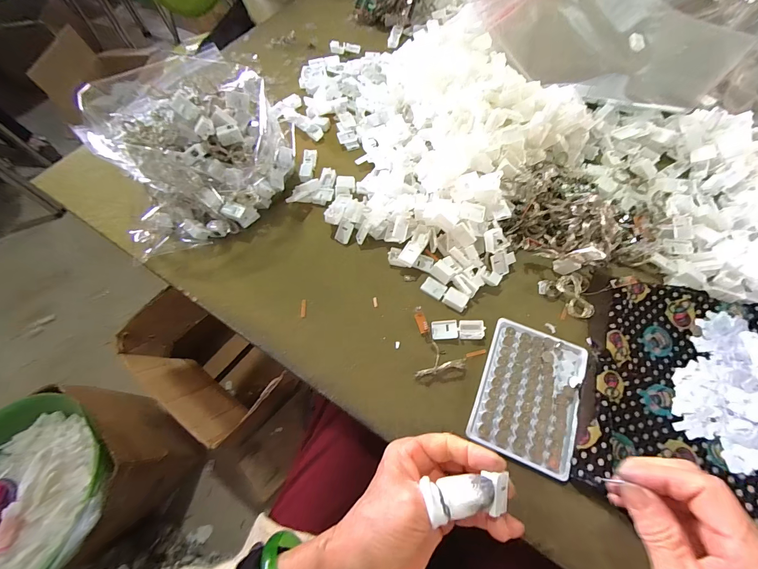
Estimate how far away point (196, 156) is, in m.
0.351
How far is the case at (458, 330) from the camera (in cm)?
35.0
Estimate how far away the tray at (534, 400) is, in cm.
32.1
